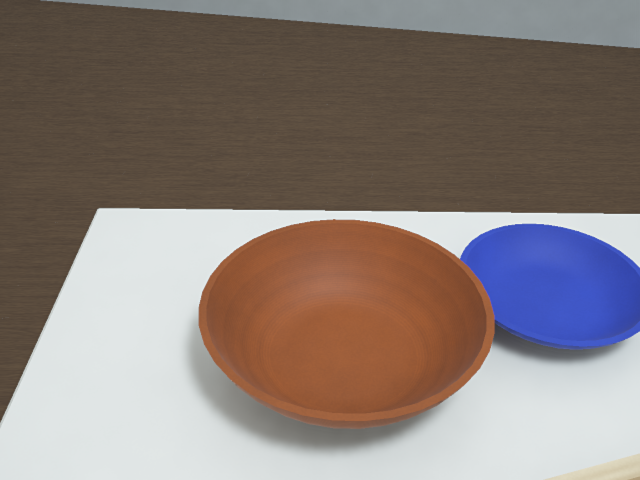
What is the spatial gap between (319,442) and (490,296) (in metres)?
0.109

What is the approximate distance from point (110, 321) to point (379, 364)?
0.390 feet

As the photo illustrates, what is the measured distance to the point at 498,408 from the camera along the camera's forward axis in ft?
0.871

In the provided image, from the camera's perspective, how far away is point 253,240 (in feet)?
0.975

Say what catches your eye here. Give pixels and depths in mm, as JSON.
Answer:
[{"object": "bowl", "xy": [557, 285], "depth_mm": 319}]

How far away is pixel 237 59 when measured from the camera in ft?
7.056

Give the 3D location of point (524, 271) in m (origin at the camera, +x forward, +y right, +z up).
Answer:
(0.327, 0.097, -0.015)

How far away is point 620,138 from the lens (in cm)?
177.1

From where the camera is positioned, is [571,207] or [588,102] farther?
[588,102]

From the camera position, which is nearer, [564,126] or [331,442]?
[331,442]

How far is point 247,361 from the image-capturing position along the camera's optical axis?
0.878 ft

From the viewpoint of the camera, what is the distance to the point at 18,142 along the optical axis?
170.5 cm

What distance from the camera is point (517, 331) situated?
0.275 meters

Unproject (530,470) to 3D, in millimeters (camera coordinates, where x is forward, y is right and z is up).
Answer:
(243, 75, -82)

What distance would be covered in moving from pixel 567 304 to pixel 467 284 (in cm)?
5.9

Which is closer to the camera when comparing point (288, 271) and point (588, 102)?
point (288, 271)

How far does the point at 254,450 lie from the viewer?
0.815 ft

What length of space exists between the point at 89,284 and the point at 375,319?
134mm
